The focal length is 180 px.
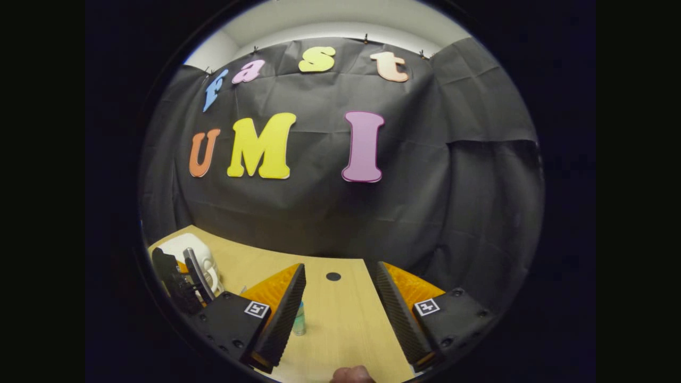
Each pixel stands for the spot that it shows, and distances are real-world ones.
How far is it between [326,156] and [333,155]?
31mm

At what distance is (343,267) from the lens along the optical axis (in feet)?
2.344

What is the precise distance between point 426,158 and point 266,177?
0.740m

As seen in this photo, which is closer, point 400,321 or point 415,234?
point 400,321

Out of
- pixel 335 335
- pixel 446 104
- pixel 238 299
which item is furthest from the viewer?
pixel 446 104

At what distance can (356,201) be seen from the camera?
2.439 feet

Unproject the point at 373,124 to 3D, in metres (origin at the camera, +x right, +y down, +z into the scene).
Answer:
(0.151, -0.410, 0.669)

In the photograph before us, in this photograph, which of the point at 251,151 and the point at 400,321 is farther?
the point at 251,151

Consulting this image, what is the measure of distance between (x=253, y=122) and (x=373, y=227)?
0.799 meters

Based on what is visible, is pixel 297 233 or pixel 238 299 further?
pixel 297 233

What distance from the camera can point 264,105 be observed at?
0.647m

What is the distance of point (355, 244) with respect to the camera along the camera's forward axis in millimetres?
787

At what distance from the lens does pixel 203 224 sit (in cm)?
80.3

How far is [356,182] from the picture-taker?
28.56 inches

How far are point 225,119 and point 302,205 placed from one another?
0.693 m

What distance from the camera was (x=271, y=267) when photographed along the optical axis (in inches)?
25.33

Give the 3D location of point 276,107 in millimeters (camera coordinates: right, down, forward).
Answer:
(-287, -528, 648)

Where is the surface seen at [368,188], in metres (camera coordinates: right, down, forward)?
(0.131, -0.096, 0.732)

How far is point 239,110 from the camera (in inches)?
26.08

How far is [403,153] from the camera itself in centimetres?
71.0

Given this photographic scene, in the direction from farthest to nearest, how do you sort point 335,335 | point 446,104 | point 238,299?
1. point 446,104
2. point 335,335
3. point 238,299

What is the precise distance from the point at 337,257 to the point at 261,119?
0.824m

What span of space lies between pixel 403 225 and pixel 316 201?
1.369ft
